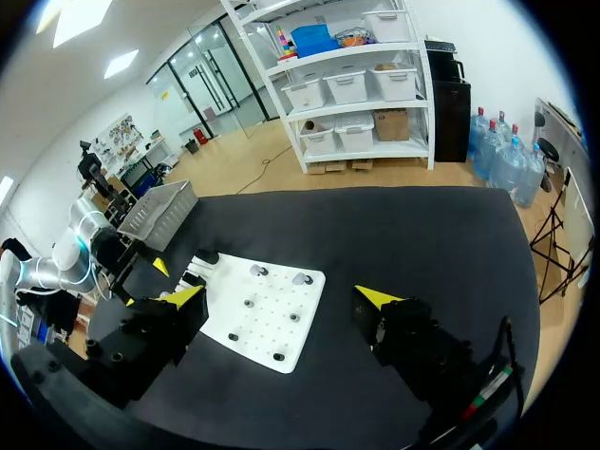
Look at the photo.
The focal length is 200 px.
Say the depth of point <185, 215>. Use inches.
That's 21.7 in.
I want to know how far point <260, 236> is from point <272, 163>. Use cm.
About 192.2 cm apart.
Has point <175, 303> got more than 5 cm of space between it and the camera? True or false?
True
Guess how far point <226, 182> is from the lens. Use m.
Somewhere near 2.241 m.
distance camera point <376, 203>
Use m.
The camera is 0.353 m from point <376, 203>.
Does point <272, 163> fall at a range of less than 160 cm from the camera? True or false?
False
